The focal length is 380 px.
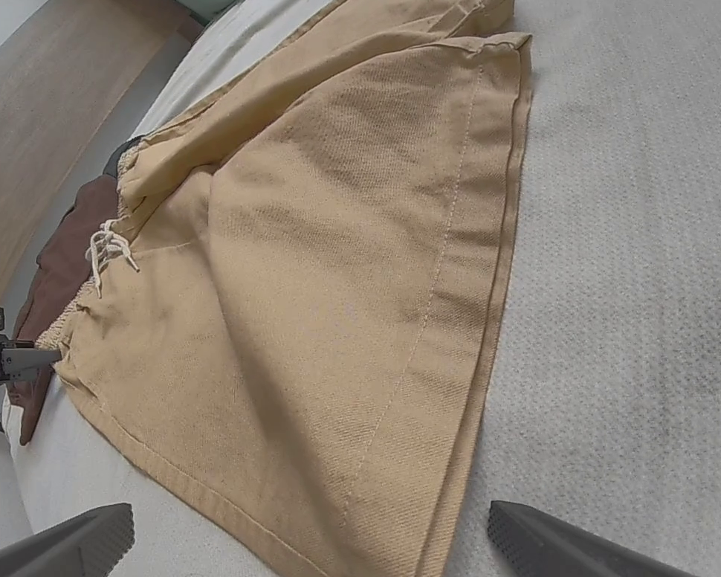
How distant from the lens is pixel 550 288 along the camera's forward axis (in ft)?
0.362

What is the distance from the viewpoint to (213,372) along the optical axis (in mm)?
178

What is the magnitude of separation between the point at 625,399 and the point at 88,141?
1.240 meters

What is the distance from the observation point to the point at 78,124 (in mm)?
871

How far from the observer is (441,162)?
0.146 metres

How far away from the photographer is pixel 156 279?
26.9 cm

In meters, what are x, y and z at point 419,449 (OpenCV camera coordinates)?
(0.017, 0.043, 0.098)

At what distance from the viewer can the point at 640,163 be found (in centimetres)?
10.8

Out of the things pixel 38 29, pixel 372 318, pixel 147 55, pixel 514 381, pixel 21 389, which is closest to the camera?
pixel 514 381

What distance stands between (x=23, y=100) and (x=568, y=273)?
1260mm

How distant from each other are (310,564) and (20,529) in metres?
1.246

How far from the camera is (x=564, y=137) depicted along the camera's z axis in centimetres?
13.1

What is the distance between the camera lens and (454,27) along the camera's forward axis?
0.182m

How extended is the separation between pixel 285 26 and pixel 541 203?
493mm

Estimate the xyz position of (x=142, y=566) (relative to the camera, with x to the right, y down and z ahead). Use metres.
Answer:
(-0.110, 0.145, 0.150)

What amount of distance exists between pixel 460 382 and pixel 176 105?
71.6cm

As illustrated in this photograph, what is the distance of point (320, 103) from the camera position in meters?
0.179

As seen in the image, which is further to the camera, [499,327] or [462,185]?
[462,185]

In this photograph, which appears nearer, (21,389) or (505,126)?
(505,126)

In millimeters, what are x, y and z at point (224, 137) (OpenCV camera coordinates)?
(-99, -116, 270)

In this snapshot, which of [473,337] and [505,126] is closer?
[473,337]

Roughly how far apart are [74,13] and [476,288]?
143.2 cm

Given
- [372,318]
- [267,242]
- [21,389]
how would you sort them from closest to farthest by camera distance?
[372,318]
[267,242]
[21,389]
